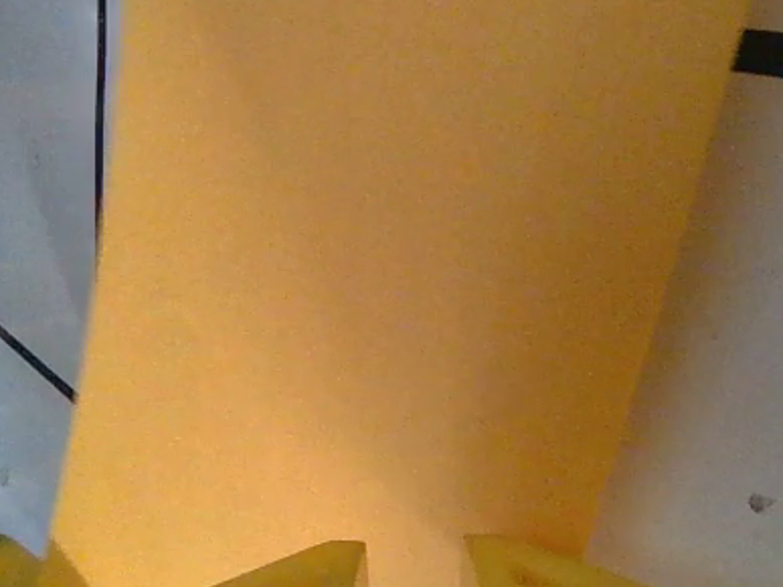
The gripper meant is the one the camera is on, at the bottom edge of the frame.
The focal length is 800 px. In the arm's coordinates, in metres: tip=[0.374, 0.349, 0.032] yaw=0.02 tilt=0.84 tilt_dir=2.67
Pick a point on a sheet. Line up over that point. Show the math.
Sheet: at (415, 195)
Going straight down, the gripper lands at: (507, 531)
Gap right in the picture ≈ -0.005 m
Gap up in the picture ≈ 0.044 m
Picture right, in the arm's axes = (cos(yaw), sin(yaw)) = (cos(0.02), sin(0.02)) = (1.000, 0.020)
Picture up, in the arm's axes = (-sin(yaw), cos(yaw)) = (-0.020, 1.000)
Move = gap right × picture right + gap up × picture up = -0.005 × (1.000, 0.020) + 0.044 × (-0.020, 1.000) = (-0.006, 0.044) m
New position = tip + move = (0.374, 0.349) + (-0.006, 0.044) = (0.368, 0.393) m
Distance to move = √((-0.006)² + 0.044²) = 0.044 m
Already lined up (within 0.02 m)? 0.044 ≥ 0.02, so no
